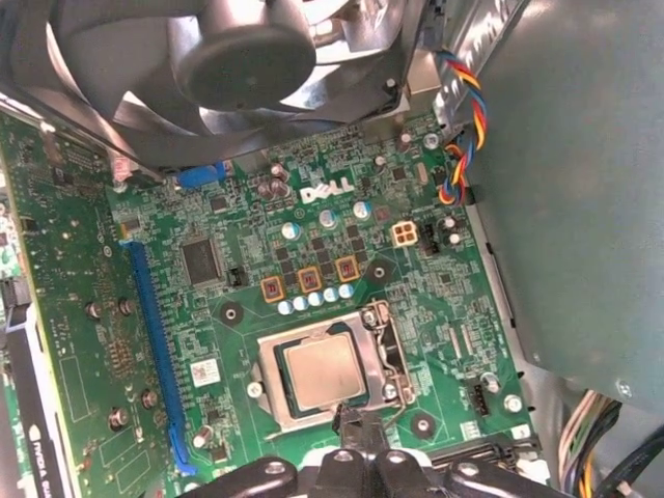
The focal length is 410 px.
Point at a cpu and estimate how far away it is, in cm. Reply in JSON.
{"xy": [324, 371], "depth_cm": 19.4}
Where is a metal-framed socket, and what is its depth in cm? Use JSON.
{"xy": [386, 348], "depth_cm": 19.6}
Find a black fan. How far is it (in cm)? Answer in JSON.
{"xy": [240, 62], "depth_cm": 10.1}
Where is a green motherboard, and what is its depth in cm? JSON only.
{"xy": [250, 301], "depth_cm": 20.4}
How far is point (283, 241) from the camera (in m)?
0.206
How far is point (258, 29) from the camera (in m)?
0.095
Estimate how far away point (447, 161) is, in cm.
20.6
